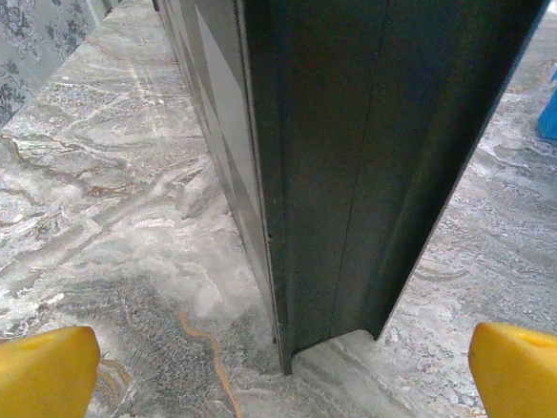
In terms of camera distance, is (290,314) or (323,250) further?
(290,314)

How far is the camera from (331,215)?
0.082 metres

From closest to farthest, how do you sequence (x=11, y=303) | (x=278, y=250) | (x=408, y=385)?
(x=278, y=250) → (x=408, y=385) → (x=11, y=303)

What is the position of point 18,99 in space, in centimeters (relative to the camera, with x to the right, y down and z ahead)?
(-23.3, -9.8, 32.9)

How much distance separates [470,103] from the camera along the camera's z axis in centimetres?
6.5

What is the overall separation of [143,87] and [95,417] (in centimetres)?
22.2

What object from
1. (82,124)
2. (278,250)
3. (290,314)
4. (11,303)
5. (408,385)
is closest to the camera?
(278,250)

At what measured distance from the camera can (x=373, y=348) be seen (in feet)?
0.509

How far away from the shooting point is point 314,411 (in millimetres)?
142

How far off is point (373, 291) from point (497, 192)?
12.0 centimetres

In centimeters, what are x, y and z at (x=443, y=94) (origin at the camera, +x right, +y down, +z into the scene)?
(2.8, -2.0, 6.4)

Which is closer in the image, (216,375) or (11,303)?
(216,375)

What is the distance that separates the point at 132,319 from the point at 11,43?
0.964ft

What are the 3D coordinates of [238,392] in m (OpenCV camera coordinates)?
(-0.016, 0.072, 0.147)

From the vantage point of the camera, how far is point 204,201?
0.208 metres

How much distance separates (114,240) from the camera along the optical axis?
0.195 metres

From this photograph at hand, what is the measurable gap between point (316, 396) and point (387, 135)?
11.6 cm

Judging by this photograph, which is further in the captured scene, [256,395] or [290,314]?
[256,395]

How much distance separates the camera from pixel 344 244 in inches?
3.70

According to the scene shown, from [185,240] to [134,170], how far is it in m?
0.065

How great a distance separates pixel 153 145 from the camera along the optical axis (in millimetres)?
238

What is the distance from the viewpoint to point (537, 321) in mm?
159

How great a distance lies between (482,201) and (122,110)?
0.238 meters
